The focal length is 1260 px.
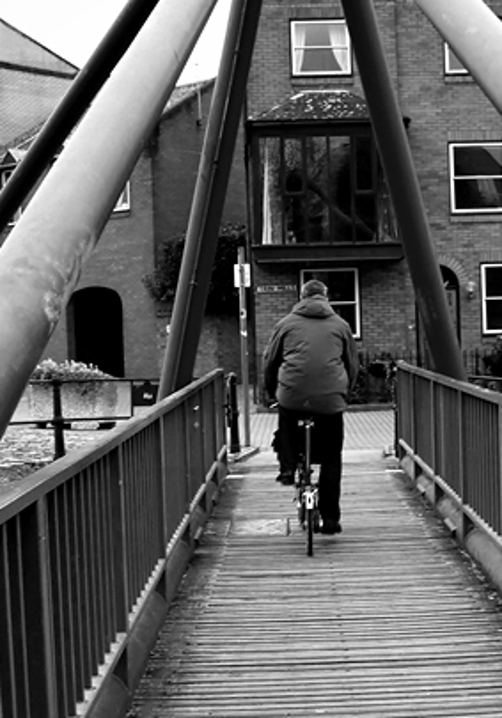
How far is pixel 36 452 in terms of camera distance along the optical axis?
19966mm

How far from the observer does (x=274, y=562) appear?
8.70 metres

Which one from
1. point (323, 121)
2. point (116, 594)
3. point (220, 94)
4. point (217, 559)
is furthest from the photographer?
point (323, 121)

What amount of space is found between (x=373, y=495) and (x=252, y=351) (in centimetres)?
2005

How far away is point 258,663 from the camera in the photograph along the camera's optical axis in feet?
20.5

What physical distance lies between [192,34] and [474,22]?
5.30 feet

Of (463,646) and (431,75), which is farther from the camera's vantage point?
(431,75)

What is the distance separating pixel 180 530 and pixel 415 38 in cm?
2561

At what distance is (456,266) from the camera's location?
31.4 meters

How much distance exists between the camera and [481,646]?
6379 millimetres

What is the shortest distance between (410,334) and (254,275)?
4133 mm

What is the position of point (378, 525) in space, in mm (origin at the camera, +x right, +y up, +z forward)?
(1028, -1342, 10050)

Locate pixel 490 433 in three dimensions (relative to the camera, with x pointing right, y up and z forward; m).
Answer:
(1.48, -0.46, 7.71)

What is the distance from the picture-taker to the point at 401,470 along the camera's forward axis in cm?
1361

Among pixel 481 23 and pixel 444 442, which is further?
pixel 444 442

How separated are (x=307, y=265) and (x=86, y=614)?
26.5m

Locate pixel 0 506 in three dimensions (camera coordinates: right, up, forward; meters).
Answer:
(-0.68, -0.40, 3.47)

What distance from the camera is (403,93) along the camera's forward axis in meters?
31.5

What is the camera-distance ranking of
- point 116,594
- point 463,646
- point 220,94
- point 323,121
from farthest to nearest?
point 323,121 → point 220,94 → point 463,646 → point 116,594

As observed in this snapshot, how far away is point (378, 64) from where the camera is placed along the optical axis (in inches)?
435

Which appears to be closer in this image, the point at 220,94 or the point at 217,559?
the point at 217,559

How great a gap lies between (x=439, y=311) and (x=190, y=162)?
83.9 feet

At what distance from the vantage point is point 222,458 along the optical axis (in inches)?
499
